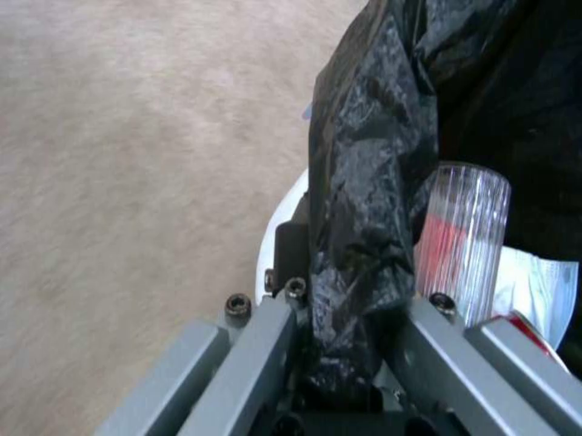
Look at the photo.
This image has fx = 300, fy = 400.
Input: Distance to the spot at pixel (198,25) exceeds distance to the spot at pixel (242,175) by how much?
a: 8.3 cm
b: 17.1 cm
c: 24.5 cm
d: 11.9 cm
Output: a: 8.3 cm
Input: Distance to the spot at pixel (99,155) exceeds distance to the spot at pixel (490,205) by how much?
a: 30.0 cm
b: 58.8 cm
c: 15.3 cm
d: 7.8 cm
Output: a: 30.0 cm
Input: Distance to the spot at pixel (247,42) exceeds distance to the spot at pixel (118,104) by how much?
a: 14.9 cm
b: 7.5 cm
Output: a: 14.9 cm
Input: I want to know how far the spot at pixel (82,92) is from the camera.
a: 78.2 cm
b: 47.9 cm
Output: b: 47.9 cm
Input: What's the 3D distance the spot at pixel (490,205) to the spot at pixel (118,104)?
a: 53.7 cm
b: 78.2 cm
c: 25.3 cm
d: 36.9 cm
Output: a: 53.7 cm
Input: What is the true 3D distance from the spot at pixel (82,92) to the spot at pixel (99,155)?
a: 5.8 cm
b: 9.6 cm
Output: b: 9.6 cm
